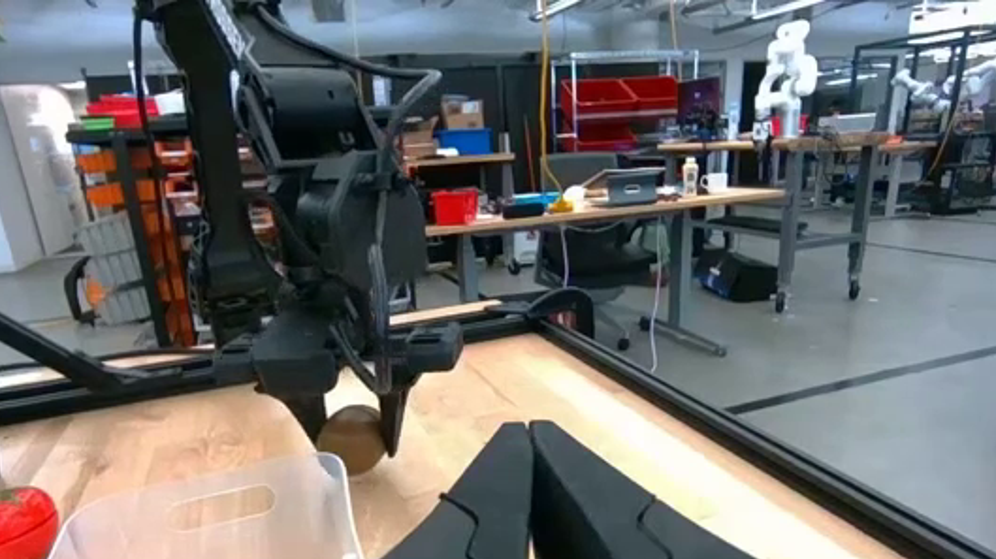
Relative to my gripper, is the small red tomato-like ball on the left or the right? left
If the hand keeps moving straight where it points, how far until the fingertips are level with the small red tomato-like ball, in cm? 21.6
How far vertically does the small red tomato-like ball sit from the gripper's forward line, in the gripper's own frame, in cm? 19.1 down
